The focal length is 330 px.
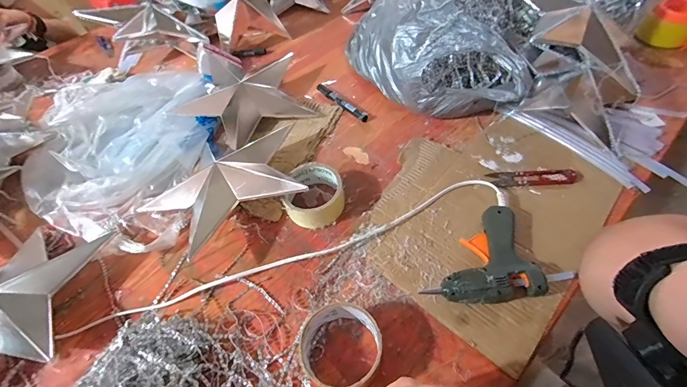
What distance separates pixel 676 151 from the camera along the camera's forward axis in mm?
1616

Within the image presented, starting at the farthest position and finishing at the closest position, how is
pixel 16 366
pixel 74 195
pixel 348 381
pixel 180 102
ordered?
pixel 180 102 > pixel 74 195 > pixel 16 366 > pixel 348 381

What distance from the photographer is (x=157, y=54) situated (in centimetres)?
81.5

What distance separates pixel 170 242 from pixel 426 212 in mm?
366

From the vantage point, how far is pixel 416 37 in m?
0.49

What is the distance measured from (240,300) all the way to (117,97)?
0.47 meters

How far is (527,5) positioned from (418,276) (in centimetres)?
43.9

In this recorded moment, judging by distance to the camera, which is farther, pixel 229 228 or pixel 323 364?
pixel 229 228

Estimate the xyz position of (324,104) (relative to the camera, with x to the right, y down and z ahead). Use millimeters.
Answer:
(-35, -167, 631)

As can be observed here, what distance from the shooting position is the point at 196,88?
636mm

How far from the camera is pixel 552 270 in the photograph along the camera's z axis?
0.40 metres

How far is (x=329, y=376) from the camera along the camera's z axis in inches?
14.09

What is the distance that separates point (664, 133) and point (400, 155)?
1.295ft

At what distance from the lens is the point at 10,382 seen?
15.37 inches

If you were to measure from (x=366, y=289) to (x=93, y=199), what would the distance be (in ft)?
1.47

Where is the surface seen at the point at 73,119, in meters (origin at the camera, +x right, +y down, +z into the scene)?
(-0.470, -0.129, 0.582)

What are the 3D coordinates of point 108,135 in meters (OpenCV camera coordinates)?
(-0.413, -0.102, 0.589)

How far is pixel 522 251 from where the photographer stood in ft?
1.35

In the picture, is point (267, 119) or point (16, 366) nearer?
point (16, 366)

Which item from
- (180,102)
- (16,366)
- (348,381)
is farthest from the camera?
(180,102)

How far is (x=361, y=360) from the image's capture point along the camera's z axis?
362 mm

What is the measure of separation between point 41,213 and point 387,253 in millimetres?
525

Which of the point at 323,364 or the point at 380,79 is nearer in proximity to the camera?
the point at 323,364
